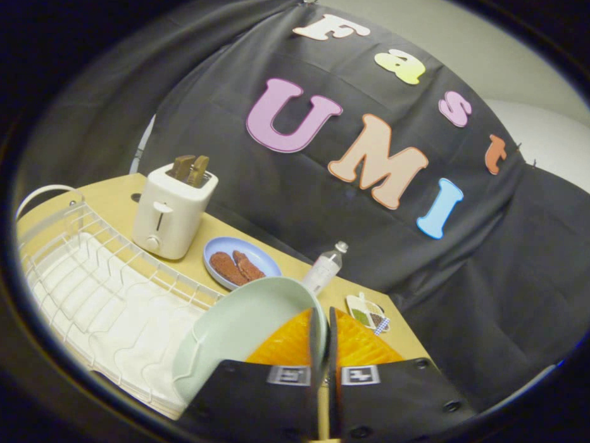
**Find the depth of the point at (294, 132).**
~0.719 m

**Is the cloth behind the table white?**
No, it's black.

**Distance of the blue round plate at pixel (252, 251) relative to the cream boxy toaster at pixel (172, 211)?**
~0.297 m

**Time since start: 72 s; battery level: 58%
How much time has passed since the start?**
72 seconds have passed since the start.

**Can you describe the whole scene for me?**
A gripper reaches over a light wooden table holding a white wire dish rack, a toaster, a blue dish with brown food on it, a pale green dish and a clear bottle. Behind the table hangs a dark cloth with colorful letters on it. The view is rounded, with dark edges, as if through a fisheye lens.

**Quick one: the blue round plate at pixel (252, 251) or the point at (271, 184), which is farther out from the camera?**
The point at (271, 184)

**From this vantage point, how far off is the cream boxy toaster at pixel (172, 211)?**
~0.355 m

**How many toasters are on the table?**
One toaster

